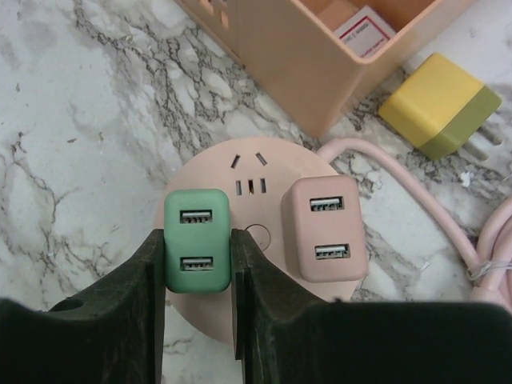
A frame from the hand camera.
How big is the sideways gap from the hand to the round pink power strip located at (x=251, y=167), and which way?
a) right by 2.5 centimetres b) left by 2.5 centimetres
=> a
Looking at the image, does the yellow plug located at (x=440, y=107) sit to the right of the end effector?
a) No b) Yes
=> b
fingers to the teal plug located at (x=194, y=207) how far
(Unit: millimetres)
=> 20 millimetres
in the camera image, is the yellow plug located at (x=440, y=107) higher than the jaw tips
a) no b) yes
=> b
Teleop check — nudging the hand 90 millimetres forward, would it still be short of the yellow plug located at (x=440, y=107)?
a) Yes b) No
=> b
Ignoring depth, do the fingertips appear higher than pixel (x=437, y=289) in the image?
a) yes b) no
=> a
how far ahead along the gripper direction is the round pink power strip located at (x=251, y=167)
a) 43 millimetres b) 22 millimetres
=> a
